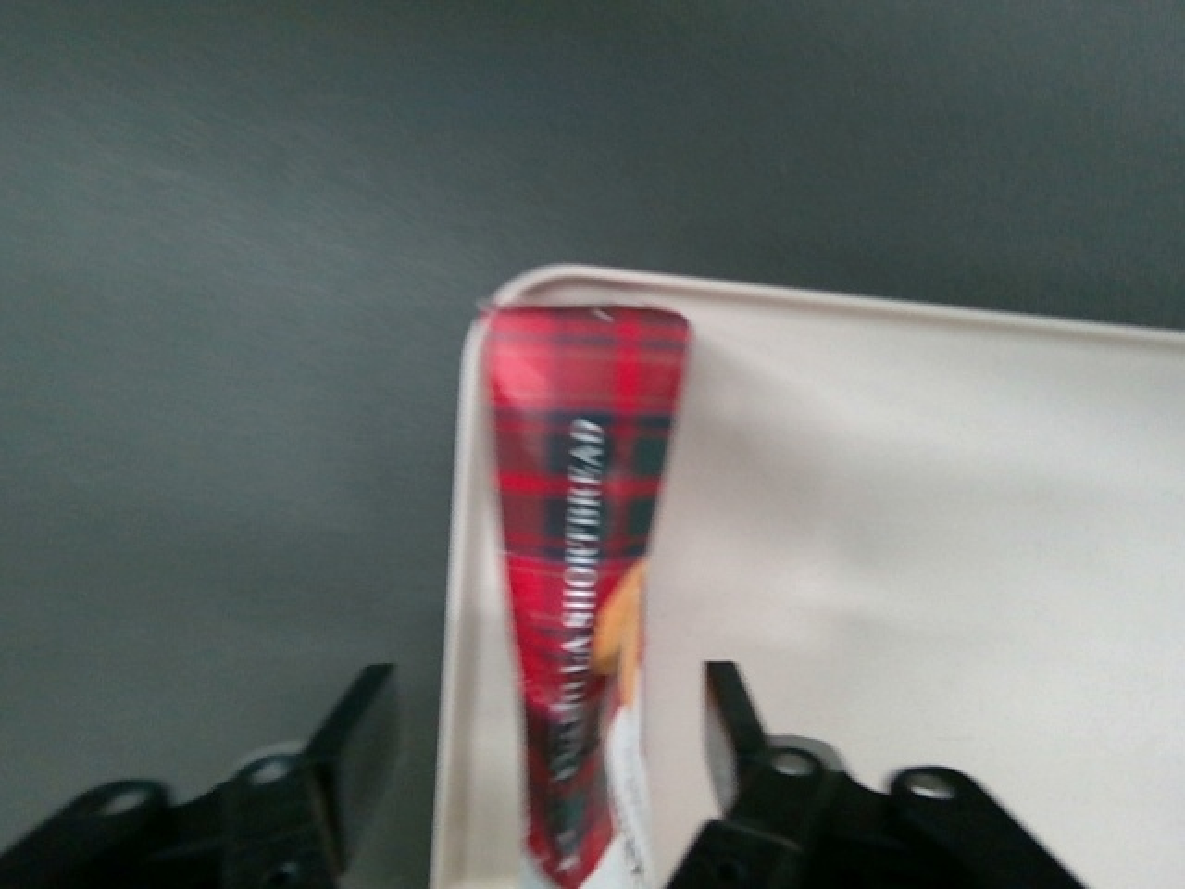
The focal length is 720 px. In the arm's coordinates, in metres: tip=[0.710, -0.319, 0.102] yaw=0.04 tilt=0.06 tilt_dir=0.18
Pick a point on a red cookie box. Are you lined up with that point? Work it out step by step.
Red cookie box: at (584, 558)
Where the gripper would land: (544, 684)
Gap right in the image: about 0.008 m
Gap up in the image: about 0.035 m
Image right, in the arm's axes = (cos(yaw), sin(yaw)) = (cos(0.04), sin(0.04)) = (0.999, 0.040)
Image up, in the arm's axes = (-sin(yaw), cos(yaw)) = (-0.040, 0.999)
Move = gap right * image right + gap up * image up = 0.008 * (0.999, 0.040) + 0.035 * (-0.040, 0.999) = (0.007, 0.035) m
New position = tip + move = (0.710, -0.319) + (0.007, 0.035) = (0.717, -0.284) m
Length of the move = sqrt(0.007^2 + 0.035^2) = 0.036 m
Lined up (within 0.02 m)? 0.036 >= 0.02, so no
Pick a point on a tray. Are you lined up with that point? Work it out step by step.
Tray: at (926, 558)
Where the gripper would land: (544, 684)
Gap right in the image: about 0.141 m
Gap up in the image: about -0.005 m (as if seen from straight overhead; perspective puts the point's pixel above the landing spot)
Image right, in the arm's axes = (cos(yaw), sin(yaw)) = (cos(0.04), sin(0.04)) = (0.999, 0.040)
Image up, in the arm's axes = (-sin(yaw), cos(yaw)) = (-0.040, 0.999)
Move = gap right * image right + gap up * image up = 0.141 * (0.999, 0.040) + (-0.005) * (-0.040, 0.999) = (0.141, 0.001) m
New position = tip + move = (0.710, -0.319) + (0.141, 0.001) = (0.851, -0.318) m
Length of the move = sqrt(0.141^2 + 0.001^2) = 0.141 m
Lined up (within 0.02 m)? 0.141 >= 0.02, so no
